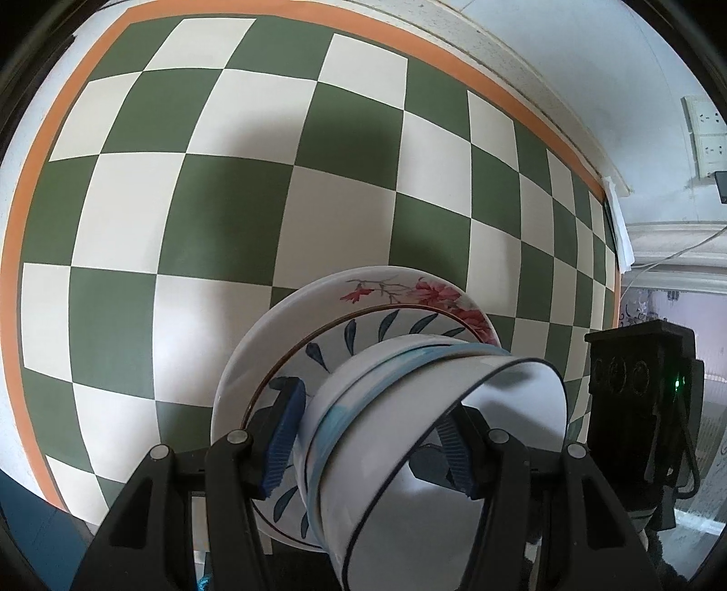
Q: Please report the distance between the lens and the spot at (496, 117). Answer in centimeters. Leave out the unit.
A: 23.2
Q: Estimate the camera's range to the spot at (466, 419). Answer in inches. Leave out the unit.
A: 3.4
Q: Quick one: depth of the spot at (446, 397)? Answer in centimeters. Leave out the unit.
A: 7.0
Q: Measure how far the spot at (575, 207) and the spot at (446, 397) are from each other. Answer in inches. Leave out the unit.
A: 16.2
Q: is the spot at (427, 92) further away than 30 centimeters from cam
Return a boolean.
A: False
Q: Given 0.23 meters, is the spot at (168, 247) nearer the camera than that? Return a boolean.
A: True
